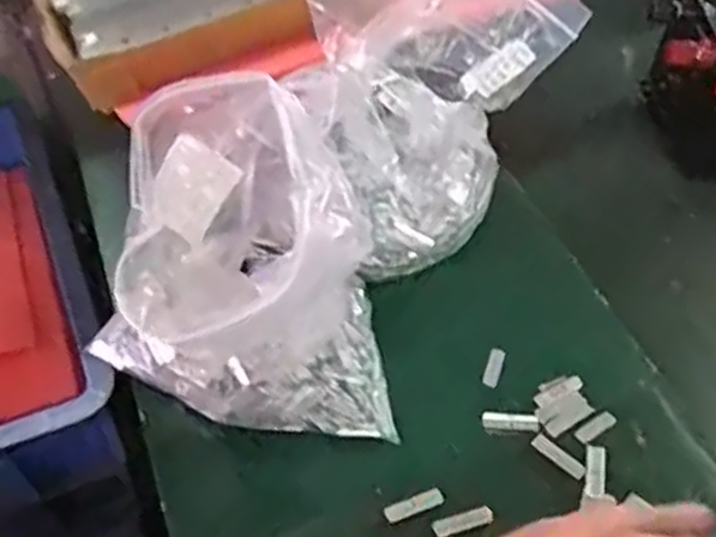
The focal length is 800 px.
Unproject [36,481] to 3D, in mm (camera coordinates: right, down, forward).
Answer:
(-270, 179, 669)

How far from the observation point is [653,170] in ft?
1.899

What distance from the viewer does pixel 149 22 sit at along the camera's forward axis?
1.840ft

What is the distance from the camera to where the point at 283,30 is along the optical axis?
0.544 metres

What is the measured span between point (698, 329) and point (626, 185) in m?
0.124

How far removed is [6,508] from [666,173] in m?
0.596

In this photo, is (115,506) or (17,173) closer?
(115,506)

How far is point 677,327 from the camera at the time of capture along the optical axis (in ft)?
1.990

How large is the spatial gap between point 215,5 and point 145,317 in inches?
12.50

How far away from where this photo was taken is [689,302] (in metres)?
0.602

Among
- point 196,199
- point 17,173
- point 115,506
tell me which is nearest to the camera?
point 196,199

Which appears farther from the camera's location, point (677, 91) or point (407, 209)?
point (677, 91)

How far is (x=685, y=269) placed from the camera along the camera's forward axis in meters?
0.597

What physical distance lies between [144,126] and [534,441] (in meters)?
0.263

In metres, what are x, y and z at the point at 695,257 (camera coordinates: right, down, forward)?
(0.249, -0.008, 0.593)

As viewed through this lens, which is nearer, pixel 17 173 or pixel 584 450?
pixel 584 450

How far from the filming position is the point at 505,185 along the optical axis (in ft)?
1.639

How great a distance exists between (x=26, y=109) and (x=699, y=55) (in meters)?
0.653

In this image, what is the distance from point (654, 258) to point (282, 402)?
1.062ft

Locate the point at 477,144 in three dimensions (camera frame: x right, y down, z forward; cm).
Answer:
(6.8, -7.1, 45.6)

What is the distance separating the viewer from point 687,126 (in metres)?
0.564

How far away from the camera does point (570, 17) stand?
47.7 centimetres

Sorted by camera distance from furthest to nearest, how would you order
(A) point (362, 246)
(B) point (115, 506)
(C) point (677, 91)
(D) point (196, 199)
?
(B) point (115, 506) > (C) point (677, 91) > (D) point (196, 199) > (A) point (362, 246)
